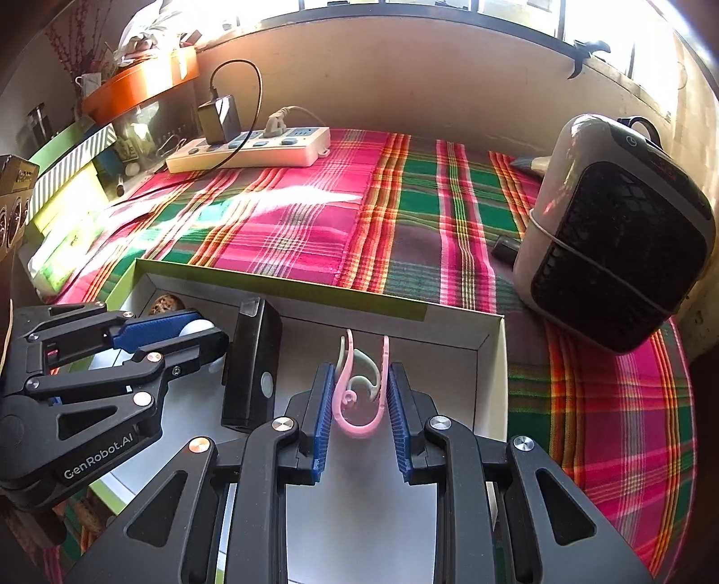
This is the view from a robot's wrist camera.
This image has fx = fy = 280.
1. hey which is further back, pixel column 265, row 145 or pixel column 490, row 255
pixel column 265, row 145
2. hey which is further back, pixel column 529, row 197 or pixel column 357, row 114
pixel column 357, row 114
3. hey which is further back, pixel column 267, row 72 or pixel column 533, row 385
pixel column 267, row 72
